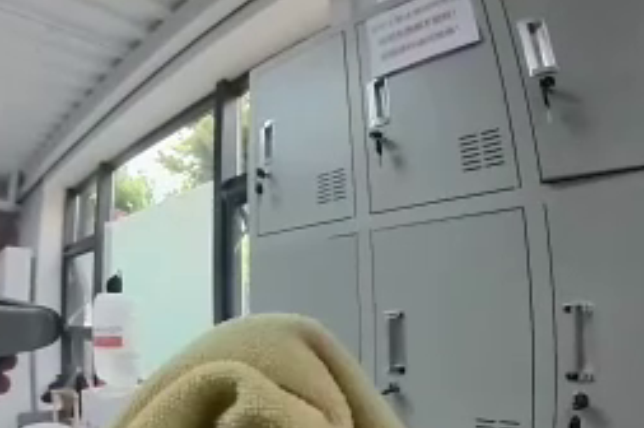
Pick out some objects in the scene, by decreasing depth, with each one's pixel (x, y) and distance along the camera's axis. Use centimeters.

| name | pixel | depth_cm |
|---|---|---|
| white bottle | [113, 314] | 186.1 |
| gray metal locker | [301, 115] | 82.2 |
| gray metal locker | [311, 273] | 77.2 |

